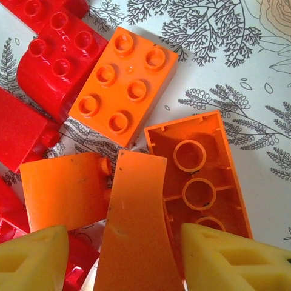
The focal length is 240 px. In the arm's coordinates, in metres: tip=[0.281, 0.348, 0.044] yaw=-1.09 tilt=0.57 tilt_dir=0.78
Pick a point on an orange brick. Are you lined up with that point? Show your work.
Orange brick: at (134, 224)
Where the gripper would land: (124, 235)
Gap right in the image ≈ 0.005 m
Gap up in the image ≈ 0.005 m
Image right, in the arm's axes = (cos(yaw), sin(yaw)) = (cos(-1.09), sin(-1.09)) = (0.462, -0.887)
Image up, in the arm's axes = (-sin(yaw), cos(yaw)) = (0.887, 0.462)
Move = gap right · image right + gap up · image up = 0.005 · (0.462, -0.887) + 0.005 · (0.887, 0.462) = (0.007, -0.002) m
Target = tip + move = (0.281, 0.348) + (0.007, -0.002) = (0.288, 0.346) m
Length of the move = √(0.007² + (-0.002)²) = 0.007 m
Lined up (within 0.02 m)? 0.007 < 0.02, so yes
